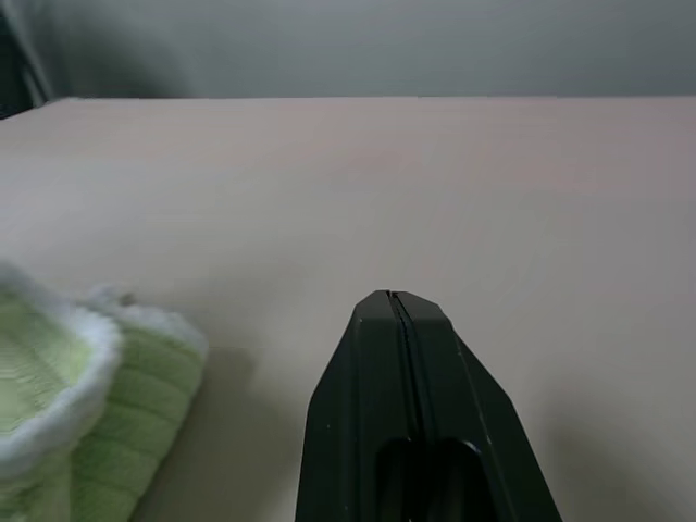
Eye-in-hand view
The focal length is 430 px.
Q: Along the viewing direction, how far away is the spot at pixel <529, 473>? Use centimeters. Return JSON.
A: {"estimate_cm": 5.6}
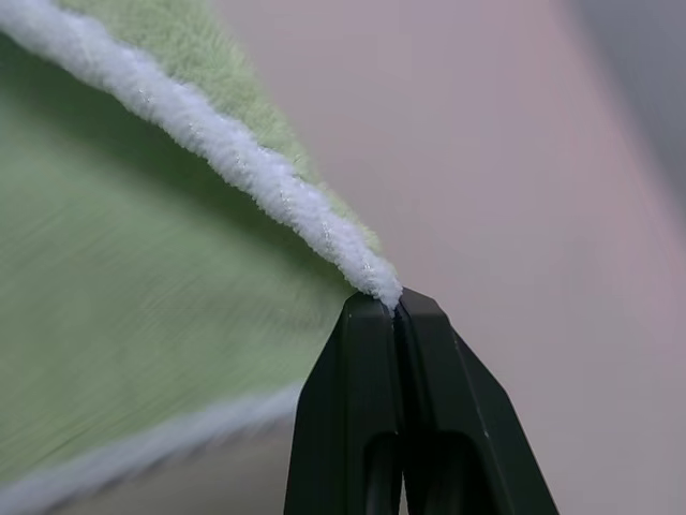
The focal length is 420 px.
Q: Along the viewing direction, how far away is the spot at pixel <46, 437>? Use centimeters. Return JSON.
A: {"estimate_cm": 9.3}
